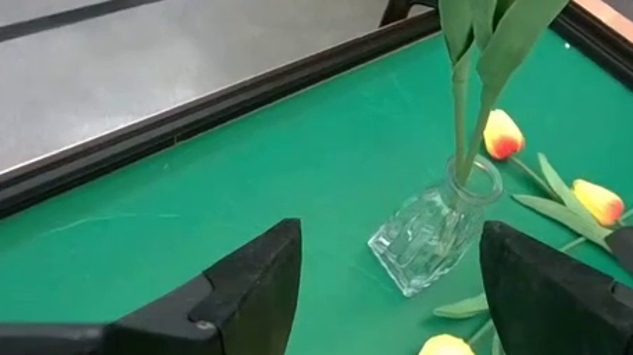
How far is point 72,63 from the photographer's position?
1534mm

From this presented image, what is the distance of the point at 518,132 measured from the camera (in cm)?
41.3

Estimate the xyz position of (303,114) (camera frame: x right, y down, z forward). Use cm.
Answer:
(-1.2, -5.9, 42.1)

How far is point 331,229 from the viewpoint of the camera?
359 mm

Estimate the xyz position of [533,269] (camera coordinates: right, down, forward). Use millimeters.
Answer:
(38, 16, 76)

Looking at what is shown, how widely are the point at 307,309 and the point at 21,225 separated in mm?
204

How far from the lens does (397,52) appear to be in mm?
498

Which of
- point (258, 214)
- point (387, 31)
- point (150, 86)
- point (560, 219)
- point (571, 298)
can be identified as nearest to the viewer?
point (571, 298)

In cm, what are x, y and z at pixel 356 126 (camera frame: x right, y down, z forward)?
(3.8, -4.8, 42.5)

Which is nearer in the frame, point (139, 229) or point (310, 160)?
point (139, 229)

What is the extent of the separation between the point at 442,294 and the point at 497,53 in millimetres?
234

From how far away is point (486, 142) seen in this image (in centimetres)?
42.0

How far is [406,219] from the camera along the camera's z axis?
0.313 m

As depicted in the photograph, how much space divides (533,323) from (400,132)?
365mm

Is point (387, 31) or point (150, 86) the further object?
point (150, 86)

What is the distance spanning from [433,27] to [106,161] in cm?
38.3

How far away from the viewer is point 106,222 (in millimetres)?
329

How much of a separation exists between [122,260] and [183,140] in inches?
4.31

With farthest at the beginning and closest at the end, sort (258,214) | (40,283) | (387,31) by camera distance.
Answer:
(387,31) → (258,214) → (40,283)

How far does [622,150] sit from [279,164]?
0.382 meters

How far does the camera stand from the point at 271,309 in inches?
3.24

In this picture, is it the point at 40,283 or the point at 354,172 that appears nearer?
the point at 40,283

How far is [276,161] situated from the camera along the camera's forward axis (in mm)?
386
